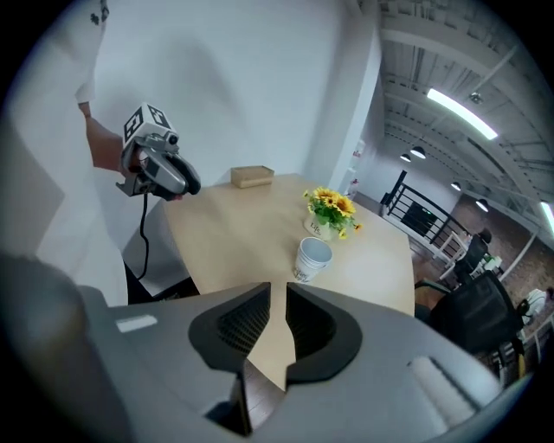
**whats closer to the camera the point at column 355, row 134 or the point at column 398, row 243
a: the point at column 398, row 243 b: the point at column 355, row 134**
a

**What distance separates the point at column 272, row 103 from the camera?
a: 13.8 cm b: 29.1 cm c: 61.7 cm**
c

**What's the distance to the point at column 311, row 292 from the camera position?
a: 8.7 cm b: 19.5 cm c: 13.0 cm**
a

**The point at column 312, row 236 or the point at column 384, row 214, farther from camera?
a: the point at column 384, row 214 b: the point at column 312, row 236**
a

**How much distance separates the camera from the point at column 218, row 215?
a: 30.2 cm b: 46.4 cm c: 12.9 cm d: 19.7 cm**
b

